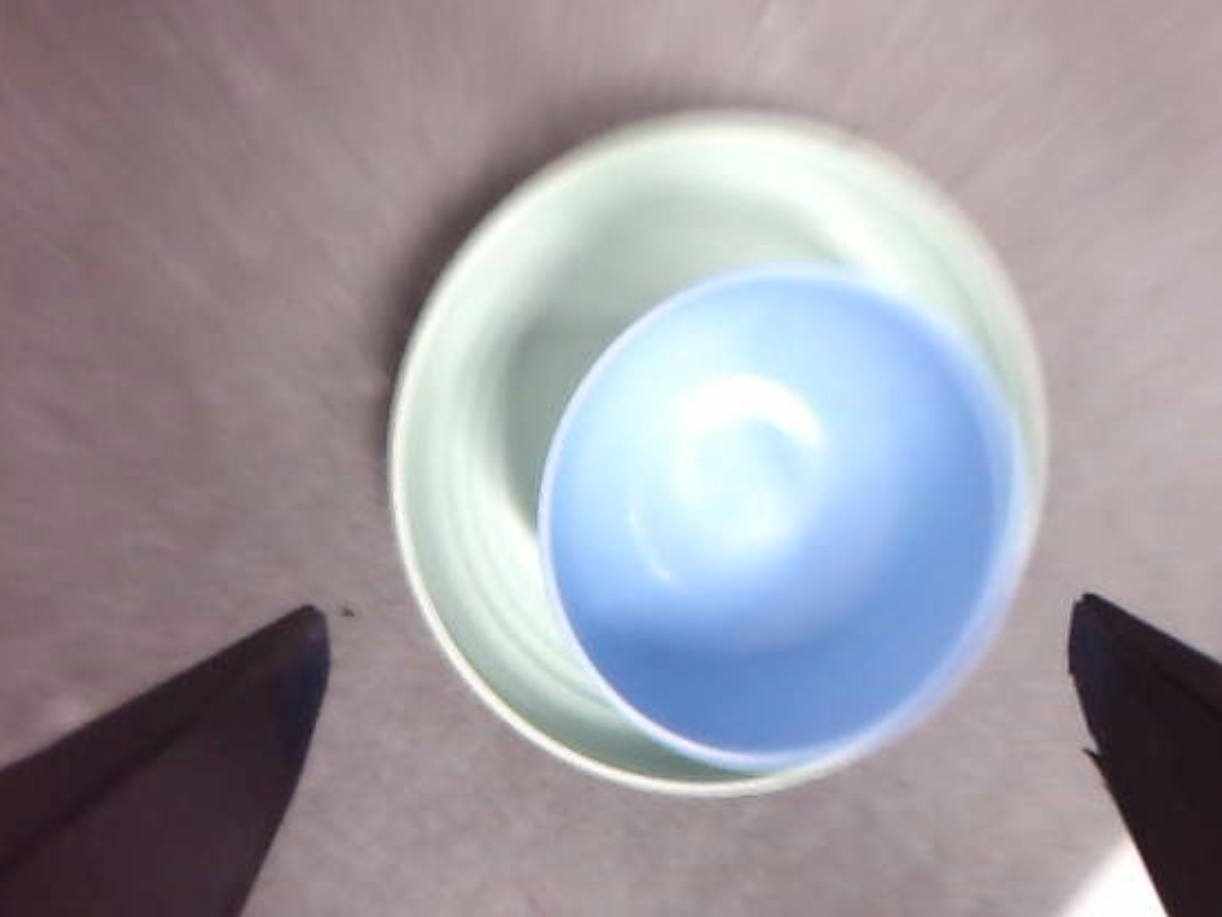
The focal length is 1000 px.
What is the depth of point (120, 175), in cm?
28.7
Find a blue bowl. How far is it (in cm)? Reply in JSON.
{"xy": [783, 496], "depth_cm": 32.9}
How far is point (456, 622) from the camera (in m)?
0.29
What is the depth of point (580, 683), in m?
0.31
